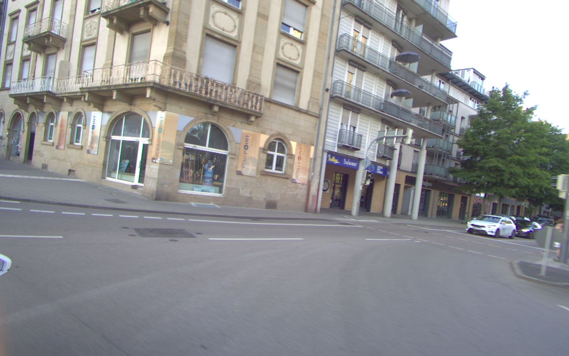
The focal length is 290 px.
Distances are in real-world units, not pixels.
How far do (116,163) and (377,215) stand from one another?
1837 cm

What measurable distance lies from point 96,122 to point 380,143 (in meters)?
18.0

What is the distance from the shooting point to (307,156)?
17216 mm

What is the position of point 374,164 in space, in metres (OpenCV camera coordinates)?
(6.53, -1.51, 21.56)

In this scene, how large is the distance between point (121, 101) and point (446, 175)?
102ft

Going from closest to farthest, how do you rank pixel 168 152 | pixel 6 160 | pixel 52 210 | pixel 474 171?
1. pixel 52 210
2. pixel 168 152
3. pixel 6 160
4. pixel 474 171

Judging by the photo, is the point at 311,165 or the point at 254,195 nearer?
the point at 254,195

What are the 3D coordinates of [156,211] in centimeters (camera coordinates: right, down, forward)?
(-485, 91, 1095)

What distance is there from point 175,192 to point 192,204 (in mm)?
935

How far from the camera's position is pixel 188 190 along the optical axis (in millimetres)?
13785

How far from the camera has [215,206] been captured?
1388 cm

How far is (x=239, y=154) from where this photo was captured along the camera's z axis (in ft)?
48.6

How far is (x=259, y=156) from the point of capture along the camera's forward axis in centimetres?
1547

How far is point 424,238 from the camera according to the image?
13.0 m

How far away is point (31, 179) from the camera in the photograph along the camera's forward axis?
1363cm

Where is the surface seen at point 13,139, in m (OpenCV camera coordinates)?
(-21.05, -3.42, 22.58)

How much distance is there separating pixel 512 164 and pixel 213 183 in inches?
1065

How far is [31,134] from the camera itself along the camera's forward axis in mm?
20690

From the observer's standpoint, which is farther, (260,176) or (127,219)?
(260,176)

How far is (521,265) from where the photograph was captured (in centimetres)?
865

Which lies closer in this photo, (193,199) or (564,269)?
(564,269)

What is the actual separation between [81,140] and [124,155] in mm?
2650

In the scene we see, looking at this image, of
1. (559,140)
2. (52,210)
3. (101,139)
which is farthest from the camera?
(559,140)
